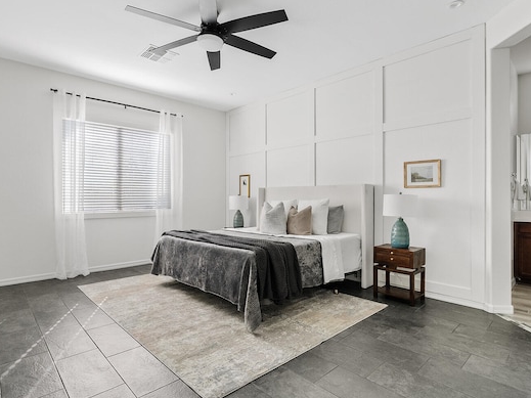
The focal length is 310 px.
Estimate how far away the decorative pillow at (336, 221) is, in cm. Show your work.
Edges: (336, 205), (335, 233)
Real size ≈ 39.0 cm
Apparent size = sqrt((336 - 335)^2 + (233 - 205)^2) = 28 px
Distance = focal length * real size / apparent size = 310 * 39.0 / 28 = 431.8 cm
